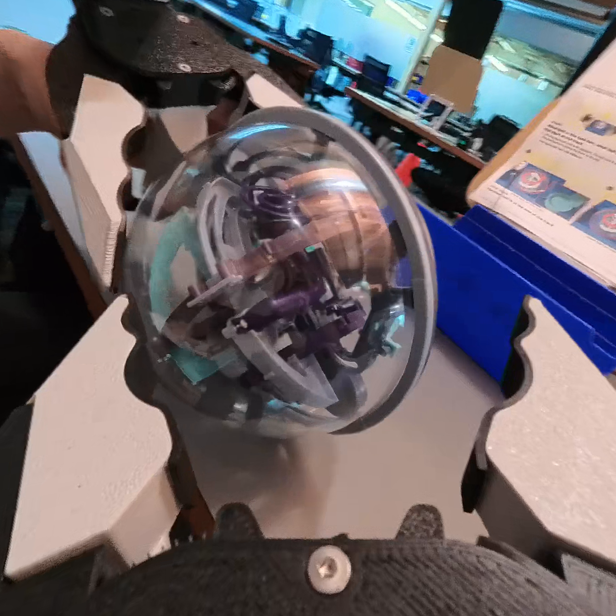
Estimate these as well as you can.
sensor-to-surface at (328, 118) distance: 14.9 cm
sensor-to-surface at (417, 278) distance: 13.5 cm
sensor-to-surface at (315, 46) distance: 404.3 cm
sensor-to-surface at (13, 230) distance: 131.6 cm
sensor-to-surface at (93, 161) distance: 15.4 cm
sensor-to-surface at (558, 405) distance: 7.6 cm
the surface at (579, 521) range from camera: 5.6 cm
